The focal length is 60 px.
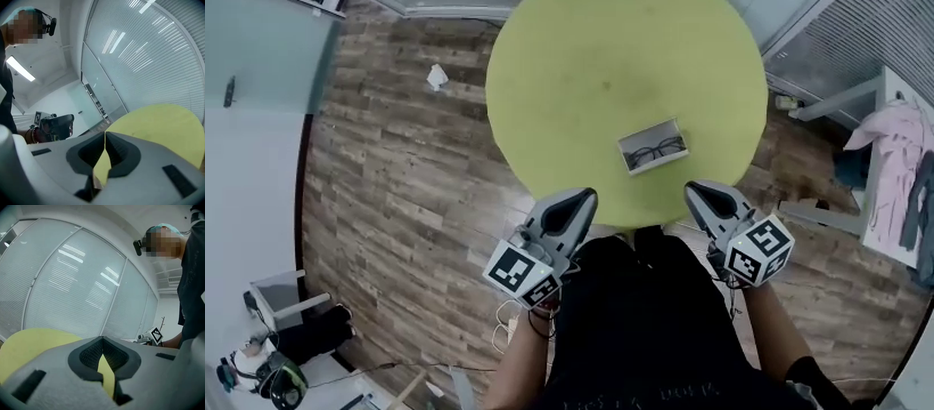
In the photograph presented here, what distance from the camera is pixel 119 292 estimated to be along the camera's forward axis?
3.230 feet

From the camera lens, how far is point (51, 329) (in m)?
0.53

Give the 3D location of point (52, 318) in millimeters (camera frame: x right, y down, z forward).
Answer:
(-589, 132, 590)

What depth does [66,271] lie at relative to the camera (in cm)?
60.8

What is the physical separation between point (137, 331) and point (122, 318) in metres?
0.69

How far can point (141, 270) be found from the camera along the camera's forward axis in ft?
4.23

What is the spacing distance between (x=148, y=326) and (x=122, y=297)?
149.6cm

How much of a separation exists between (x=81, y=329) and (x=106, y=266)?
1001 mm

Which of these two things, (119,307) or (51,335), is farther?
(119,307)

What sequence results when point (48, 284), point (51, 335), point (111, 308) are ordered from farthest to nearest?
point (111, 308) > point (48, 284) > point (51, 335)

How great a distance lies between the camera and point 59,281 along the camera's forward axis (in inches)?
23.23

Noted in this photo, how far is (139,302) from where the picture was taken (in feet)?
4.21

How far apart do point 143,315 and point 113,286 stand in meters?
1.14

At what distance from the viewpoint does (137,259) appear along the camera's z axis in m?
1.20

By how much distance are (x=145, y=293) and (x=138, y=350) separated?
1753mm

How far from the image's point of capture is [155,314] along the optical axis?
1.86m

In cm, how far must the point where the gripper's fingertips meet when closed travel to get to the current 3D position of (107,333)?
92.0

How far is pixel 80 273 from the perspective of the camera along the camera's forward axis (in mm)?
691

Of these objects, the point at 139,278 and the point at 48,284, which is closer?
the point at 48,284

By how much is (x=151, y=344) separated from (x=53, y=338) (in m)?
0.70

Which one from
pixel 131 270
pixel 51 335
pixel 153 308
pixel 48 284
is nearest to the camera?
pixel 51 335

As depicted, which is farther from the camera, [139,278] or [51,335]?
[139,278]

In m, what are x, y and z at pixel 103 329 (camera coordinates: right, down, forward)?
(0.009, 0.340, 0.891)

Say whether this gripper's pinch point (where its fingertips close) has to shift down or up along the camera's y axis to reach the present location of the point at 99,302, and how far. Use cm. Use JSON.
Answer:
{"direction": "up", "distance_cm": 12.8}

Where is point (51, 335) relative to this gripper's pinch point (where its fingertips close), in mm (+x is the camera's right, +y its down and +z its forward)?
(-500, 219, 341)

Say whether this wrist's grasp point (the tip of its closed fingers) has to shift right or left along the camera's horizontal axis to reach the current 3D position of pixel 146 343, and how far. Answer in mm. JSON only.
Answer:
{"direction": "right", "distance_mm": 172}

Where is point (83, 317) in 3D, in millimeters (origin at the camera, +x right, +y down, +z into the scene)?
(-247, 139, 760)
